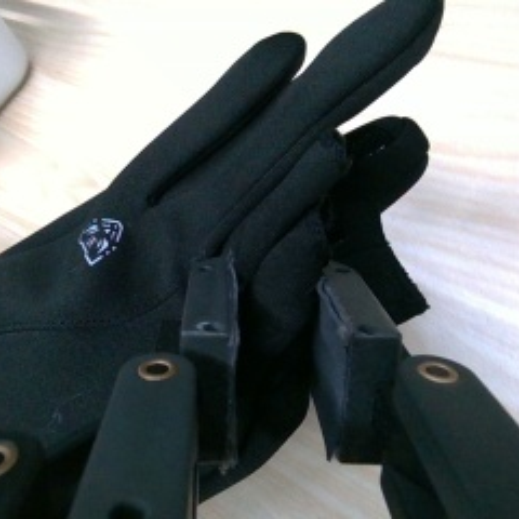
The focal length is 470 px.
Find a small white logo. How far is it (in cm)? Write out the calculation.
Location: (100, 236)
Edges: (84, 253), (116, 221)
Apparent size = √((116 − 84)² + (253 − 221)²) = 45 px
Actual size ≈ 1.2 cm
Depth = focal length × actual size / apparent size = 470 × 1.2 / 45 = 12.5 cm
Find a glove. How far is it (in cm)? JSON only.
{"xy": [5, 351], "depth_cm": 11.7}
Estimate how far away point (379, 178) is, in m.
0.10
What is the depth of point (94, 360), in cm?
10.5
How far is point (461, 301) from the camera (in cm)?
18.6
